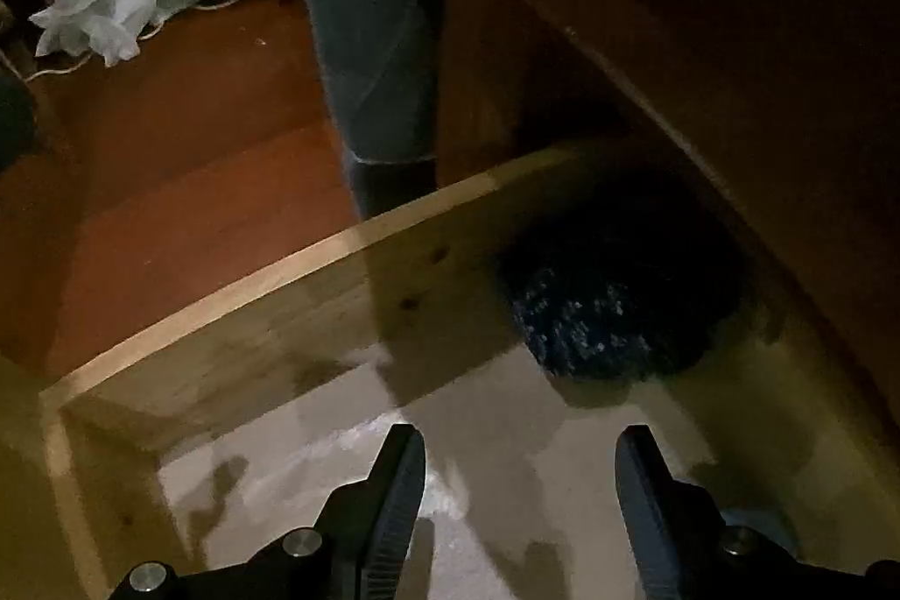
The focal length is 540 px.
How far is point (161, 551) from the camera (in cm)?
14.8
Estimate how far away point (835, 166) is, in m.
0.072
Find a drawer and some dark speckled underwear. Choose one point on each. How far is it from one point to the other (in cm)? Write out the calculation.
Drawer: at (278, 311), depth: about 16.7 cm
Dark speckled underwear: at (602, 320), depth: about 20.3 cm
Offset in the image plane: about 11.1 cm
Depth offset = 20.3 - 16.7 = 3.6 cm
Total distance = sqrt(offset in the image plane^2 + depth offset^2) = sqrt(11.1^2 + 3.6^2) = 11.7 cm
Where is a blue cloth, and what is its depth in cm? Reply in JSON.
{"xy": [375, 39], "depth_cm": 18.2}
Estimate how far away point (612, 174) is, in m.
0.224
